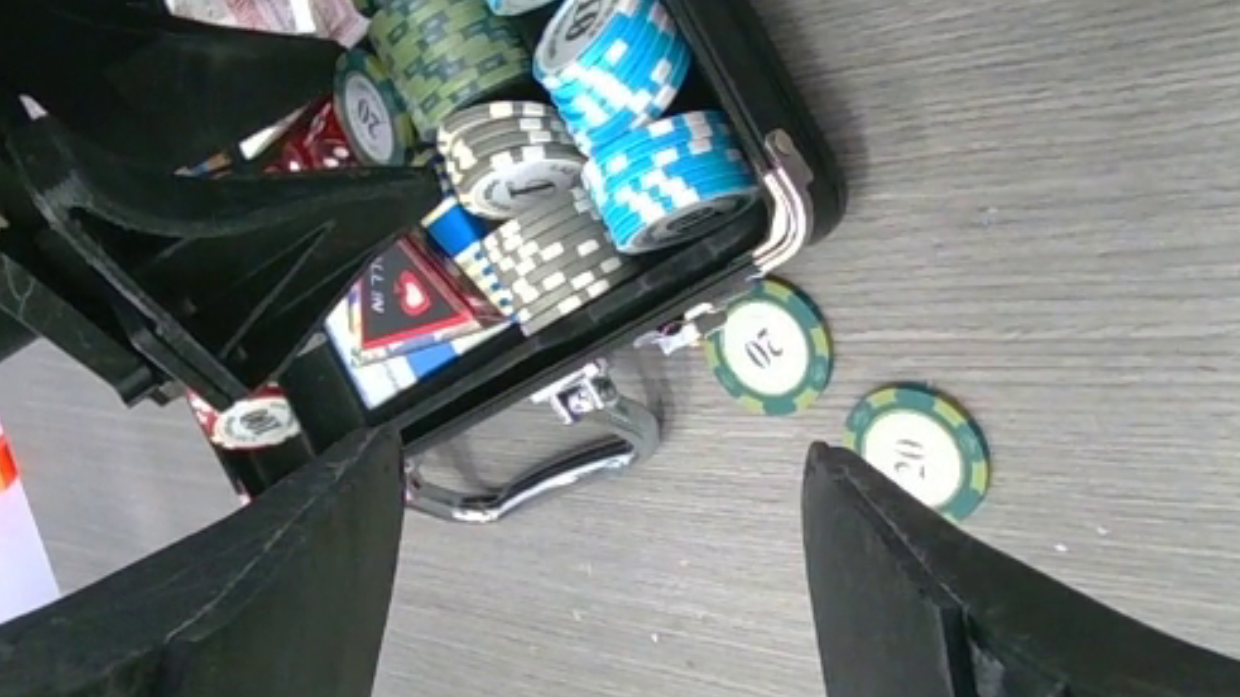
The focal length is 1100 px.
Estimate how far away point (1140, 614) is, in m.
0.265
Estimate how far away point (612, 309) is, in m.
0.281
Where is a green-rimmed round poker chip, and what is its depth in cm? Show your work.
Pixel: (912, 433)
Opposite edges: (868, 400), (987, 489)
Size in the image = √((987 - 868)² + (489 - 400)²) = 149 px
True size ≈ 3.7 cm
Distance from the camera = focal length · true size / size in the image = 1100 · 3.7 / 149 = 27.3 cm
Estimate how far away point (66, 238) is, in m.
0.217
